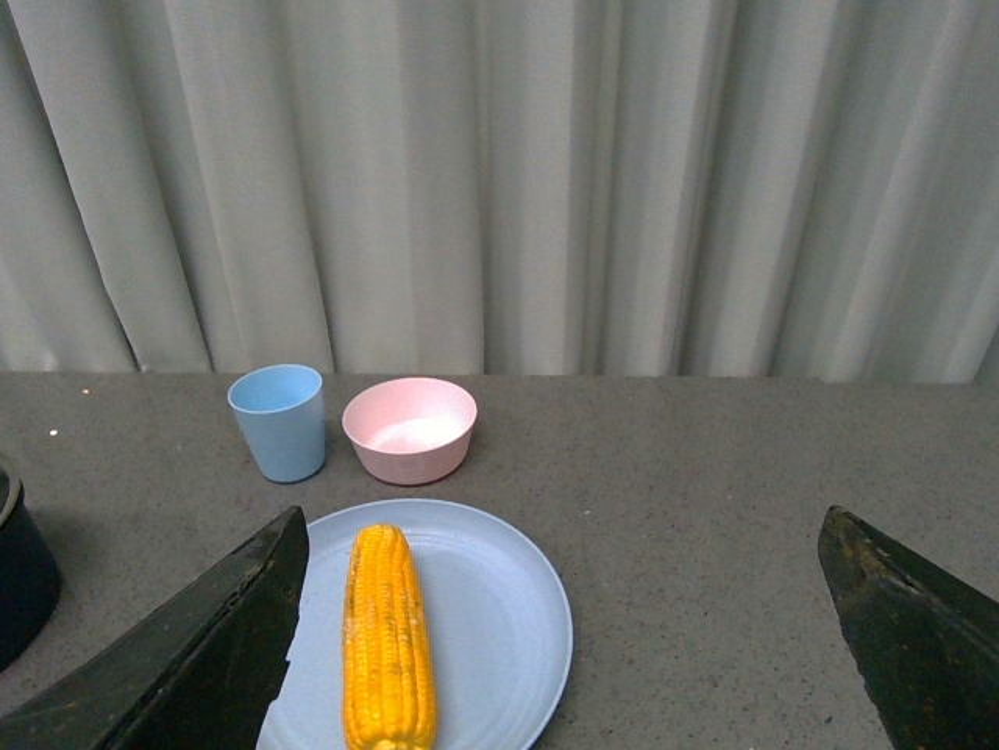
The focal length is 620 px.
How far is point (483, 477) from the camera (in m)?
0.55
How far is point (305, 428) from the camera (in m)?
0.52
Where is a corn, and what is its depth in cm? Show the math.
Pixel: (389, 633)
Edges: (342, 636), (428, 636)
Apparent size = 428 − 342 = 86 px
Real size ≈ 4.9 cm
Depth = focal length × real size ÷ apparent size = 620 × 4.9 ÷ 86 = 35.3 cm
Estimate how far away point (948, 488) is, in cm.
53.3
